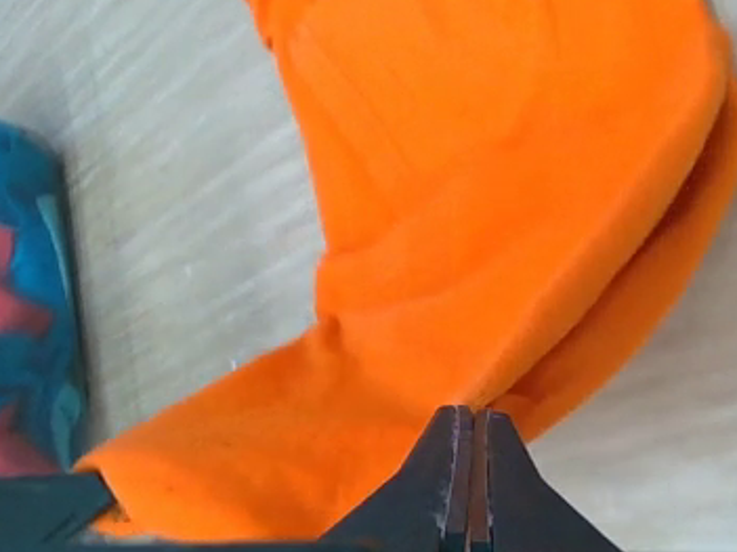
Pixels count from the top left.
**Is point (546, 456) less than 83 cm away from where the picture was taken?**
yes

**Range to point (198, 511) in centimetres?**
roughly 26.8 cm

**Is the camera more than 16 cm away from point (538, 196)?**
yes

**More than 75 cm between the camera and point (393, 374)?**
no

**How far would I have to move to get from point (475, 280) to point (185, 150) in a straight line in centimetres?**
roughly 24.9 cm

